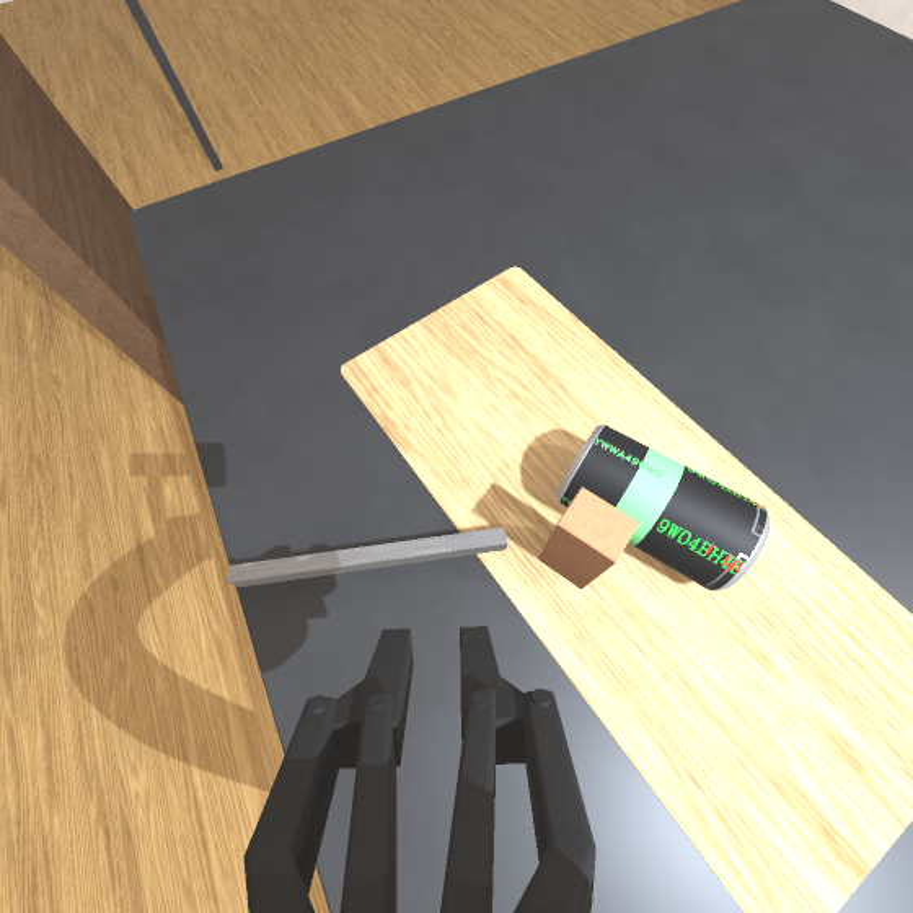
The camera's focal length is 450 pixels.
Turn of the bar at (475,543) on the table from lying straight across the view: 7°
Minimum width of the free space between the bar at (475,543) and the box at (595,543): 1.0 in
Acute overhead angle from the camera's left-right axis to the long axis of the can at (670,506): 34°
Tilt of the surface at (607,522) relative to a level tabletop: 0°
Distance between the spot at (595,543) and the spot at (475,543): 4.0 in
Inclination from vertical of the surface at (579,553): 0°
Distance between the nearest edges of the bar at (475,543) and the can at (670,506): 1.7 in
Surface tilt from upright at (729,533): 73°
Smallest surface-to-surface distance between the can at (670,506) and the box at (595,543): 0.4 in
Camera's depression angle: 64°
